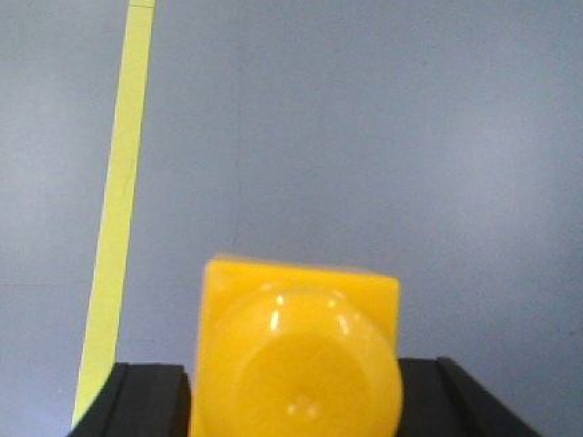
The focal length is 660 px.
Question: Report the depth value at the yellow studded brick located at (298,390). Reply in plain English.
Answer: Somewhere near 0.10 m.

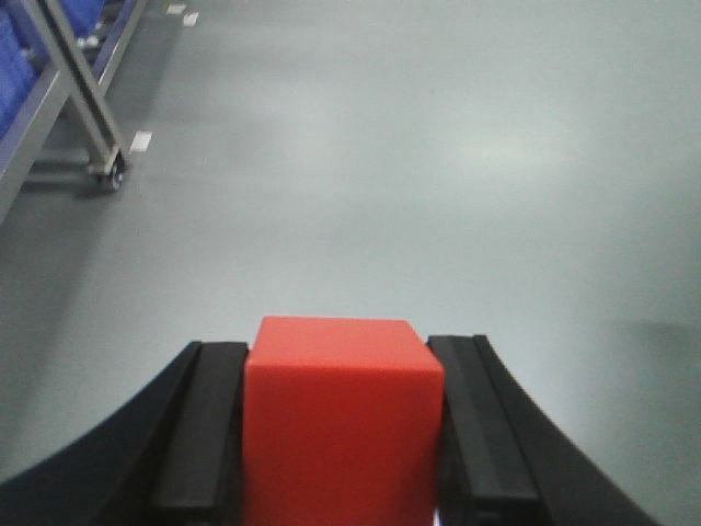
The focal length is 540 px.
Question: Report the depth value at the grey floor located at (438,164). Reply in plain English.
Answer: Somewhere near 1.49 m.

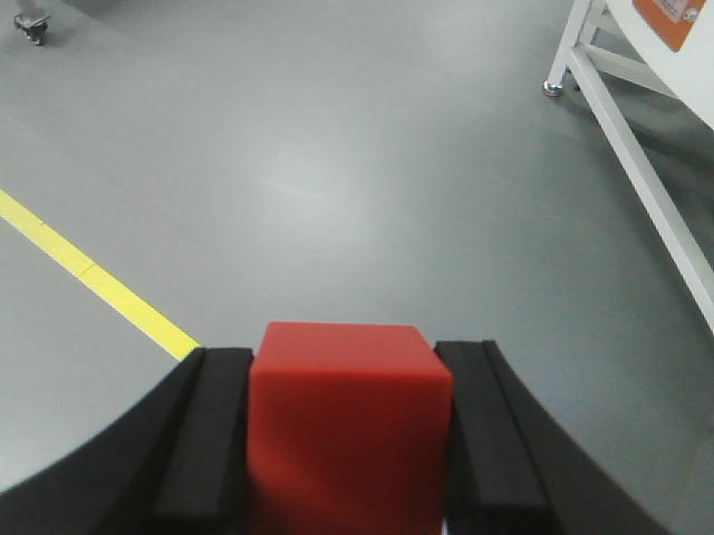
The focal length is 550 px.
Question: Report the depth value at pixel (293,324). Reply in plain English.
Answer: Somewhere near 0.12 m.

